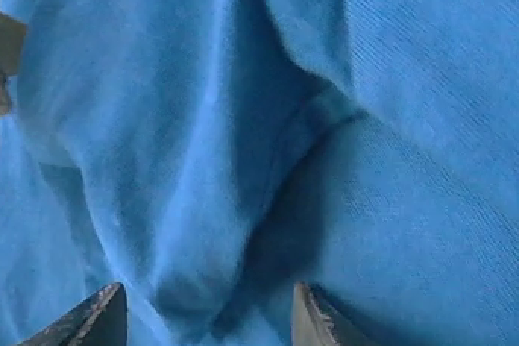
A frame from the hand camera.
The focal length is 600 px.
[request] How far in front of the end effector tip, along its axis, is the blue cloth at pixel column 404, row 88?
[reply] 1.2 cm
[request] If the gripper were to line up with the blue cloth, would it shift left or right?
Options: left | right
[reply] right
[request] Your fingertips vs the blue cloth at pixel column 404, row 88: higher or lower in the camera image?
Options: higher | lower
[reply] lower
